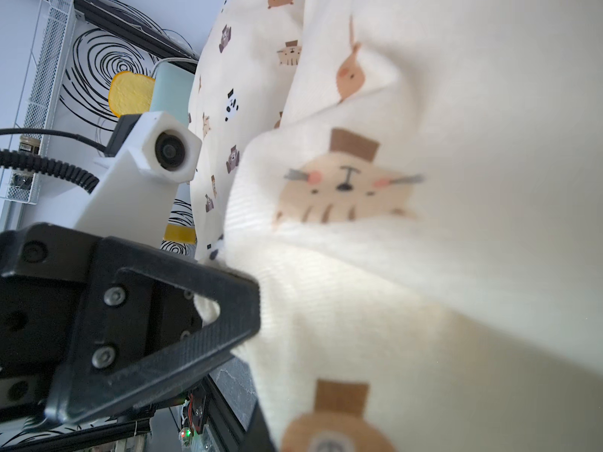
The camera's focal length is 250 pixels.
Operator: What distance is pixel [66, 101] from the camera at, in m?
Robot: Approx. 0.612 meters.
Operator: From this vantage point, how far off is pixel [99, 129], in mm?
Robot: Approx. 655 millimeters.
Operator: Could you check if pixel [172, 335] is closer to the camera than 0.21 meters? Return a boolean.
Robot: True
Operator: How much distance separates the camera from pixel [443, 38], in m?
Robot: Approx. 0.063 meters.
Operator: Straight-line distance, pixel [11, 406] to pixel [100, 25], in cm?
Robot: Approx. 88.9 centimeters.
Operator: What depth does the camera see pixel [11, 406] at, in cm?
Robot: Approx. 9.1 centimeters.
